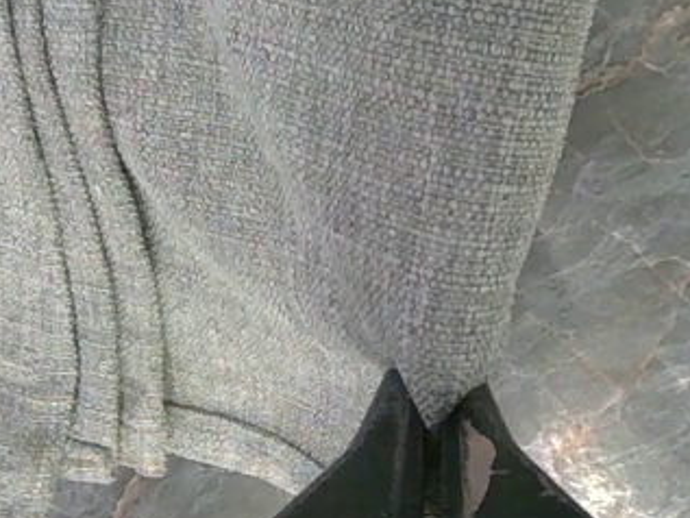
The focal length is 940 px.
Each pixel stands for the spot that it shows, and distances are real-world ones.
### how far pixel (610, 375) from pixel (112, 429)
10.3 cm

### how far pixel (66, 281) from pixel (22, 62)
4.2 cm

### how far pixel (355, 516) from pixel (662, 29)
10.6 cm

